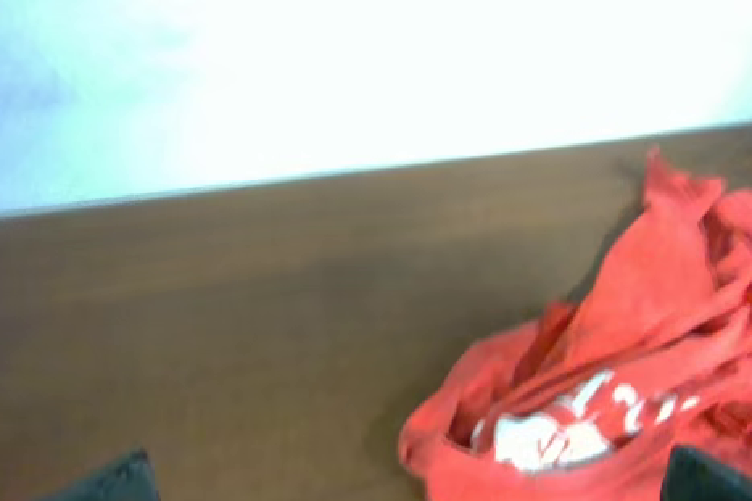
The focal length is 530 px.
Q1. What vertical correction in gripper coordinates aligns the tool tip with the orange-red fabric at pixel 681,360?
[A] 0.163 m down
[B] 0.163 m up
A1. A

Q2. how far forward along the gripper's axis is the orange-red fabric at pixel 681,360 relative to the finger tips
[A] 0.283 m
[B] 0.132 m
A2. A

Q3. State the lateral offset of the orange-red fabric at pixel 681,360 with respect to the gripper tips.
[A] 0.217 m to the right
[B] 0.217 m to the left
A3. A

